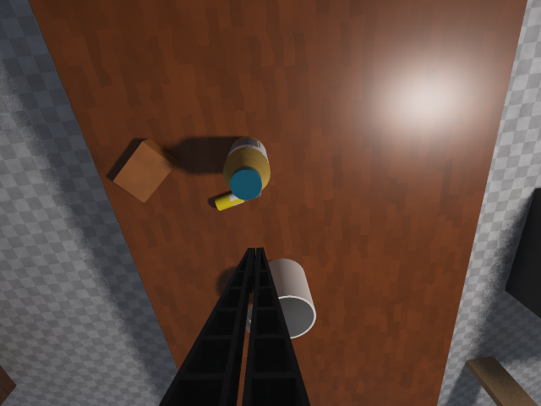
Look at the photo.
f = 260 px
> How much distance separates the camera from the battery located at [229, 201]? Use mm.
367 mm.
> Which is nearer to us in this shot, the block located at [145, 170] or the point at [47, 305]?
The block located at [145, 170].
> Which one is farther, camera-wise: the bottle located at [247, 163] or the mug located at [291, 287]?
The mug.
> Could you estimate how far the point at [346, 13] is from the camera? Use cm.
30.3 cm.
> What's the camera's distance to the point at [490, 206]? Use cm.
112.8 cm.
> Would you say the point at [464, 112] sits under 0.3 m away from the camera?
No.
